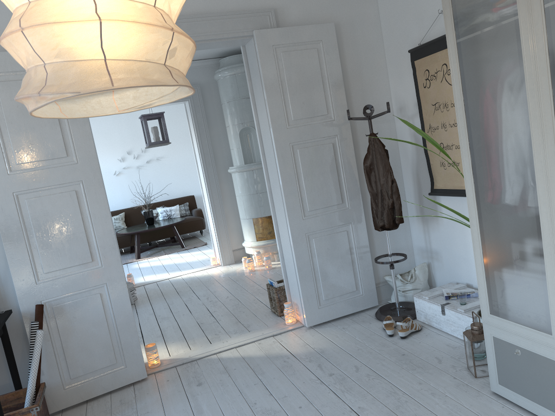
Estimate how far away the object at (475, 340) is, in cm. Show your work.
Edge pixels: (472, 311), (480, 377)
Real size ~ 37.7 cm
Size in pixels = sqrt((480 - 472)**2 + (377 - 311)**2) = 66 px
Focal length ~ 480 px
Depth = focal length * real size / size in pixels = 480 * 37.7 / 66 = 274.2 cm
